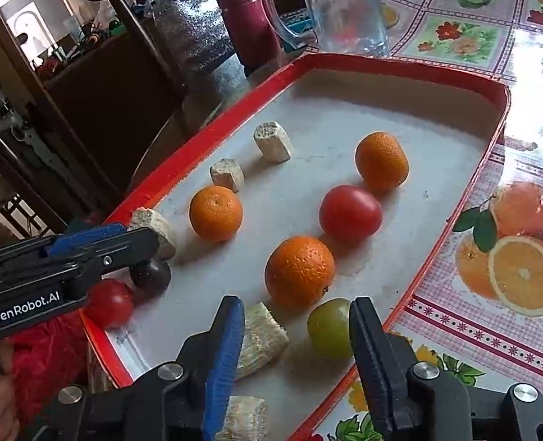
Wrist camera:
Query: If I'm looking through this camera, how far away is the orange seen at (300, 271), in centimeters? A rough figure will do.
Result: 16 centimeters
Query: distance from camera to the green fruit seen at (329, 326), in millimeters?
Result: 143 millimeters
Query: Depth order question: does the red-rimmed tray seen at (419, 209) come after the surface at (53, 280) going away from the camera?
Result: Yes
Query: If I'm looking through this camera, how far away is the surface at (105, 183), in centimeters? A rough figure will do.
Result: 117 centimeters
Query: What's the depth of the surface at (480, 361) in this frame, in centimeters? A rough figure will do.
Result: 13 centimeters
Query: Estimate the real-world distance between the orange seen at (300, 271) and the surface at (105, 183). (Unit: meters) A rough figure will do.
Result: 1.21 meters
